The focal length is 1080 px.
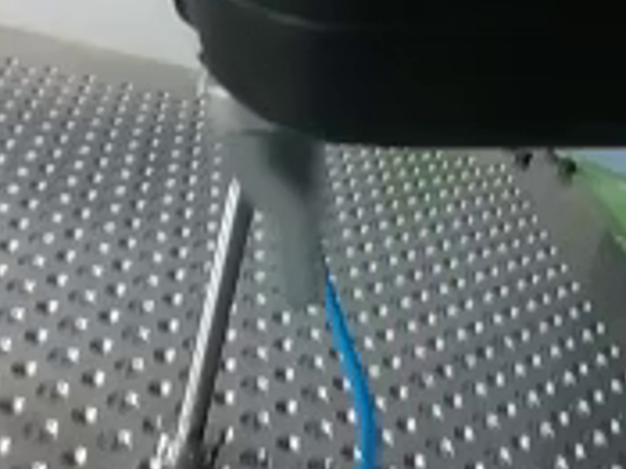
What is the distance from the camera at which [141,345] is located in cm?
36.4

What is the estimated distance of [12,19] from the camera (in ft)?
3.66

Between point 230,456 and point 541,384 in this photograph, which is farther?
point 541,384

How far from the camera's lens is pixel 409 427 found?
35.6 cm

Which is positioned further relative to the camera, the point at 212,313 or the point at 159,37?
the point at 159,37

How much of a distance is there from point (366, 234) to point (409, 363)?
11.4 centimetres

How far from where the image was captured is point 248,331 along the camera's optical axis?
1.286ft

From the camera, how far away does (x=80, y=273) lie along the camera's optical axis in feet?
1.33

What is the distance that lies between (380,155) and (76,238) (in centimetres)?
22.3

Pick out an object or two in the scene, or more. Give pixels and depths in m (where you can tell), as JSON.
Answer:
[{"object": "blue cable", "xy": [366, 434]}, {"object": "thin post", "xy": [212, 316], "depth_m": 0.296}]

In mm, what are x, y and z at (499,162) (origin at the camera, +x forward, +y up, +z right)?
(646, 43, 112)

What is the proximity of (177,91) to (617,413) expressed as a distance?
0.33m

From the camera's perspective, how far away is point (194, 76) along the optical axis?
0.66 meters

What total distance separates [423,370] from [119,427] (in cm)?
11.8

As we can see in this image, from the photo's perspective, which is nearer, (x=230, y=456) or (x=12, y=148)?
(x=230, y=456)

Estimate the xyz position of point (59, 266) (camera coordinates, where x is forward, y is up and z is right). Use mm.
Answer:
(400, -12, -91)

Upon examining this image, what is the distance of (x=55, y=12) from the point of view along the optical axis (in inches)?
43.90

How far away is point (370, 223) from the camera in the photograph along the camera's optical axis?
1.673ft
